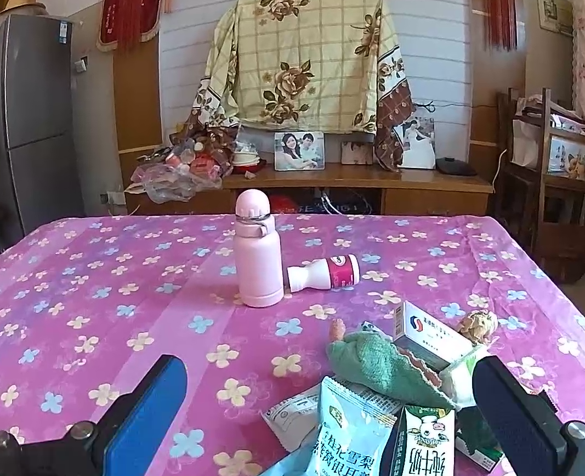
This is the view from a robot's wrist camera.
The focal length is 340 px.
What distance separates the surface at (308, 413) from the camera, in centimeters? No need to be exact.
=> 28 centimeters
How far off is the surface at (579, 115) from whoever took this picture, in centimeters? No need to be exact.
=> 120 centimeters
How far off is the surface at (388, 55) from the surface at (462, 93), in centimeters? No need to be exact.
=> 50 centimeters
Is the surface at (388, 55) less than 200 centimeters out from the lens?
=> yes
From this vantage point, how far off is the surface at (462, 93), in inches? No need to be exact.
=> 61 inches
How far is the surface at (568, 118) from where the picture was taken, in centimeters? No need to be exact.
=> 111 centimeters
